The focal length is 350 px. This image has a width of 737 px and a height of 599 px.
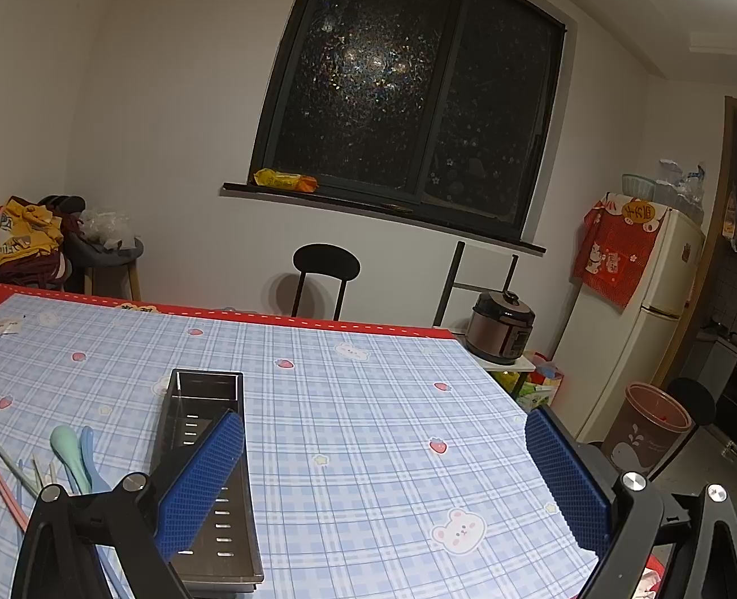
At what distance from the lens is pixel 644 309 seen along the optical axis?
1.250 m

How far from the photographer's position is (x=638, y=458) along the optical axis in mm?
670

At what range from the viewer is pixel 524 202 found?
5.608 ft

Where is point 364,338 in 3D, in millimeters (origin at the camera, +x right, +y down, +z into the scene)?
(-9, 79, 697)

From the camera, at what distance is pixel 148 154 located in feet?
3.534

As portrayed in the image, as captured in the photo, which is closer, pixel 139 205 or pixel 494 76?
pixel 139 205

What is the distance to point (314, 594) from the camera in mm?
211

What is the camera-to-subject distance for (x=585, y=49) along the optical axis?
1.290 m

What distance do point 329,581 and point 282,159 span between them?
4.650ft

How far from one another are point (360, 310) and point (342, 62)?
3.660 ft

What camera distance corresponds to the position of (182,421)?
367 mm

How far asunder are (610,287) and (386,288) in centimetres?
114.3

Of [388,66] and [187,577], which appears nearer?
[187,577]

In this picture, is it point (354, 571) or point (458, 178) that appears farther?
point (458, 178)

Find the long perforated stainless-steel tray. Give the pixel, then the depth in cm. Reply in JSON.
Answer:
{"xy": [229, 529], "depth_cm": 25.2}

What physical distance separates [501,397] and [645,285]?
127.9cm

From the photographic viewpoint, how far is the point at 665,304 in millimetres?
1252

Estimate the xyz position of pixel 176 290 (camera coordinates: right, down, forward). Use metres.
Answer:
(-0.806, -0.041, 1.299)
